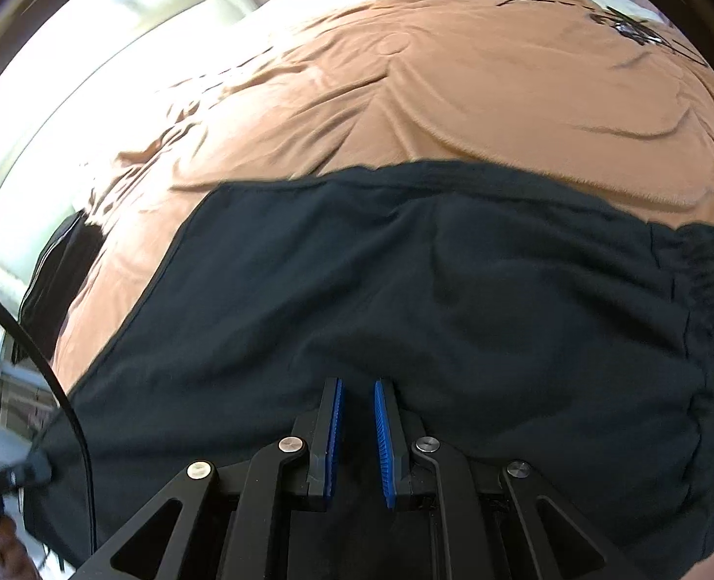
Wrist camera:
Need the camera-distance difference: the surface at [336, 137] minus the surface at [370, 461].
about 12.9 centimetres

How far off is the surface at [595, 367] from whoever took this picture?
about 10.0 centimetres

Report the depth value at the surface at [367, 553].
about 9.2 centimetres

Which is more close to camera, the surface at [184, 392] or the surface at [564, 327]?
the surface at [564, 327]

depth from camera for the surface at [554, 265]
about 12.2 centimetres

